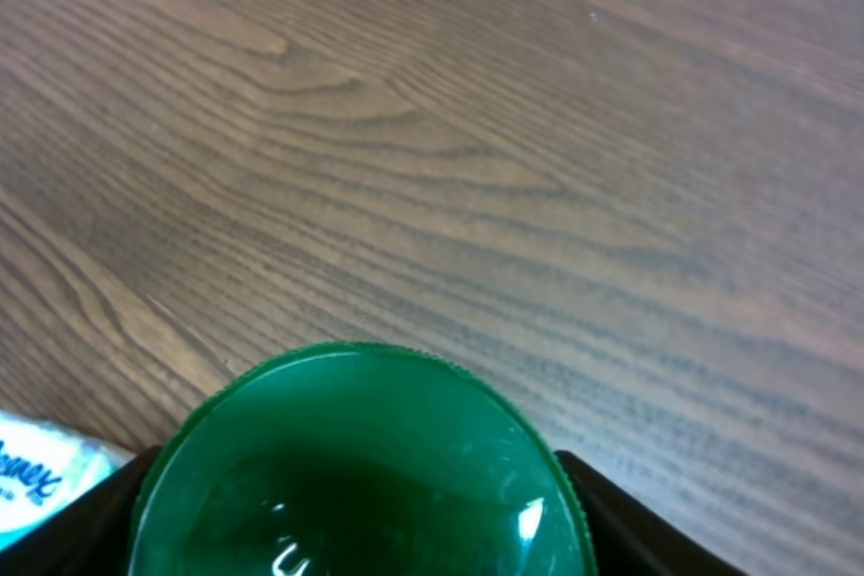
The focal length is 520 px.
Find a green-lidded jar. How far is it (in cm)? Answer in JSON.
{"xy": [357, 466], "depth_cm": 7.3}
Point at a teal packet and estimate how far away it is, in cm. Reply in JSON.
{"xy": [15, 464], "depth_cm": 13.4}
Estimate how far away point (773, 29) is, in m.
0.208
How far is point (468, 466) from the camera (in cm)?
7.1
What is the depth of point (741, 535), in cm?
14.0
